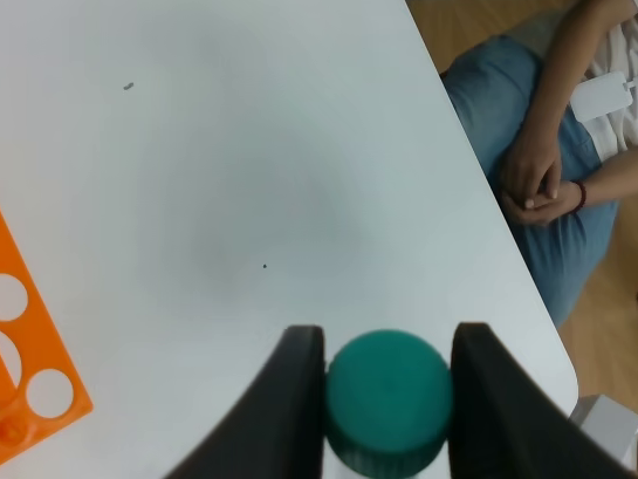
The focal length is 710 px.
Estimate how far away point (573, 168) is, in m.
1.093
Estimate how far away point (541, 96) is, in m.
1.038
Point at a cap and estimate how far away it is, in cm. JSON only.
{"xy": [388, 397], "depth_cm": 10.9}
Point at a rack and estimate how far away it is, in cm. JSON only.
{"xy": [22, 387], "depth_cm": 22.5}
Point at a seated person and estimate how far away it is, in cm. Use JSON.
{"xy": [573, 151], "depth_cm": 108.7}
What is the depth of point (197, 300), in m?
0.351
